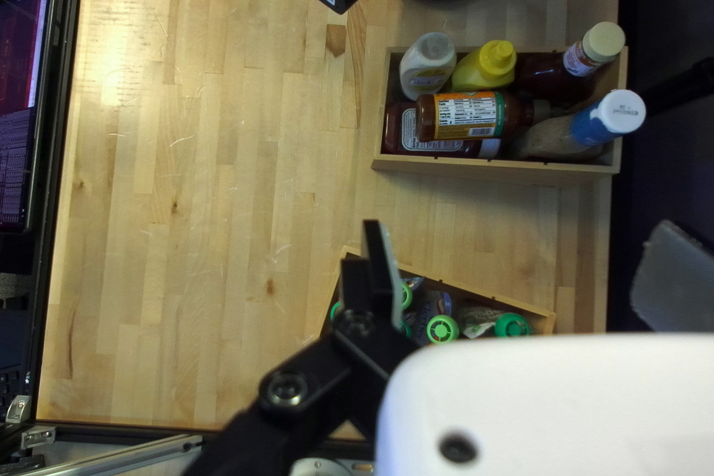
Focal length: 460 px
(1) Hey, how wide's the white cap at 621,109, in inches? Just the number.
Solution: 1.7
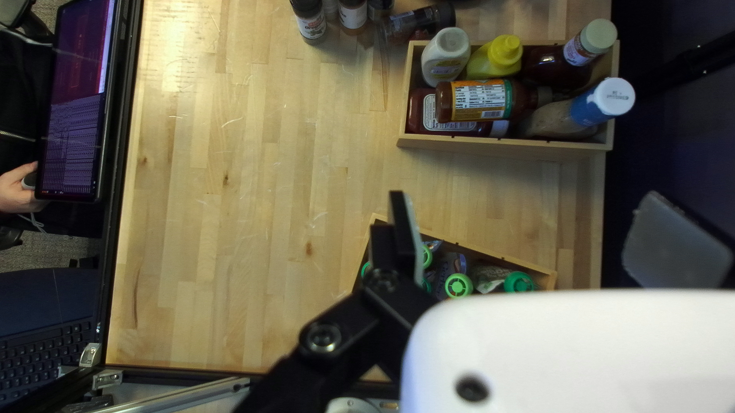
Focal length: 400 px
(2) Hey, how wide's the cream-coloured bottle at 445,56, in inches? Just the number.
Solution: 2.3
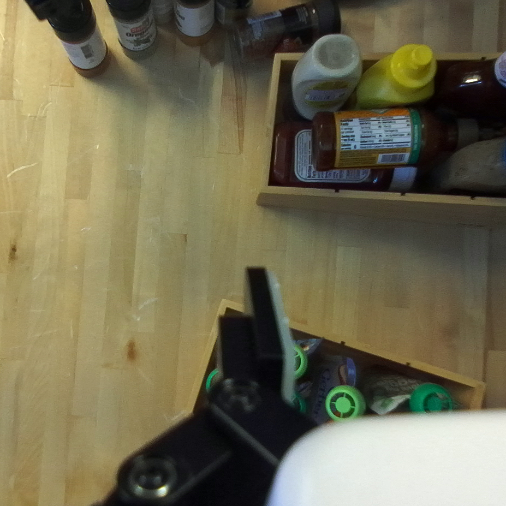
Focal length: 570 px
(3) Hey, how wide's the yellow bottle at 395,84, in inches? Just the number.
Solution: 1.8
